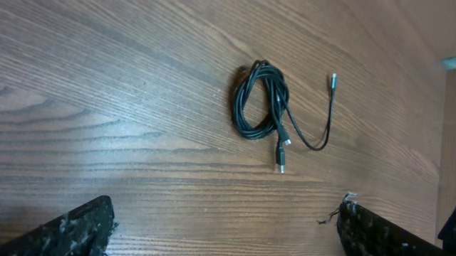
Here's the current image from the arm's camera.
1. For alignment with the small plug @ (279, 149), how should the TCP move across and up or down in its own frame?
right 78 mm, then down 113 mm
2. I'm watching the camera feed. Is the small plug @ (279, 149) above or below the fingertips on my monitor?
above
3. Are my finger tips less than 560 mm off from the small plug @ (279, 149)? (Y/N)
Y
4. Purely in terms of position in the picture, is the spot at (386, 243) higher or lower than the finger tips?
lower
